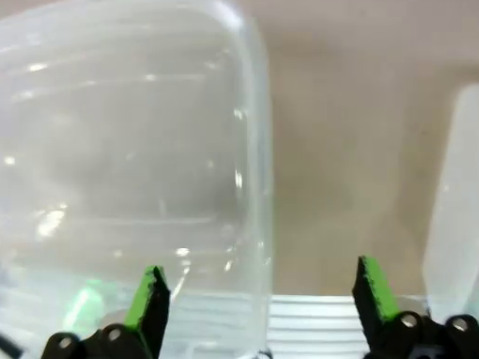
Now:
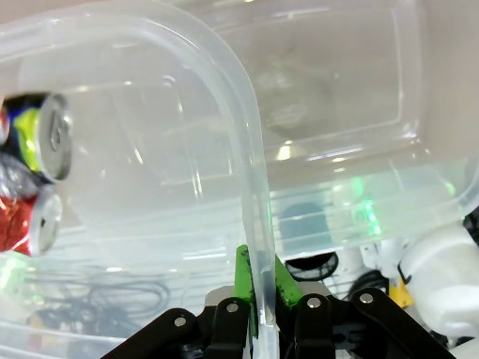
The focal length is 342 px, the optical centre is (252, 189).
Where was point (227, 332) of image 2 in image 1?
on the gripper
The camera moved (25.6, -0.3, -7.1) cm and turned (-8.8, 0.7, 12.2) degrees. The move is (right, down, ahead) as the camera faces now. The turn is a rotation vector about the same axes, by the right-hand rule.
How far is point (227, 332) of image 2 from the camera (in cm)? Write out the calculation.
Same point in image 1: it moves with the camera, so can't triangulate
Depth ≈ 9.5 cm
